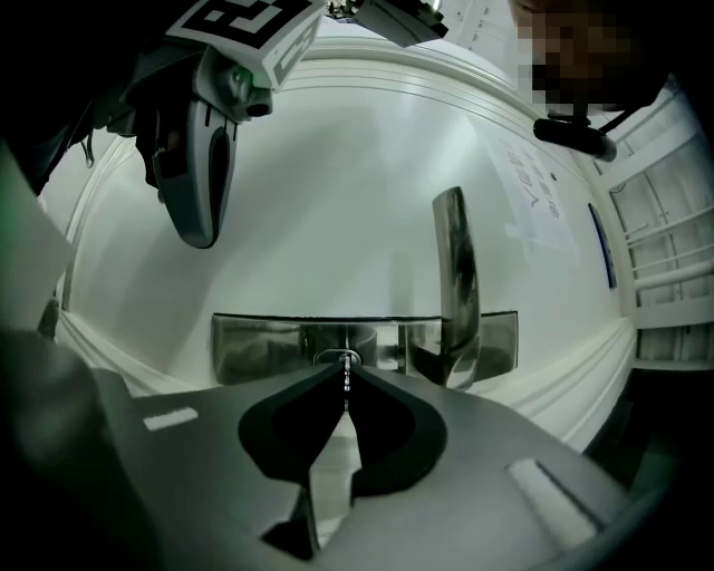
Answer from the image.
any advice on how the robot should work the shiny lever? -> grip it firmly but gently and turn it slowly, without yanking on it.
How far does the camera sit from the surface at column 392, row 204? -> approx. 18.0 cm
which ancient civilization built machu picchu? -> the inca
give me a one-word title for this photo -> doorway
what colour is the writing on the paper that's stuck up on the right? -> the writing looks reddish or pink.
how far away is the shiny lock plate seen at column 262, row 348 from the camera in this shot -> approx. 14.1 cm
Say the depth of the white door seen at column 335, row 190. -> approx. 18.0 cm
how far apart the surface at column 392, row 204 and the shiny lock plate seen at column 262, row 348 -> approx. 20.3 cm
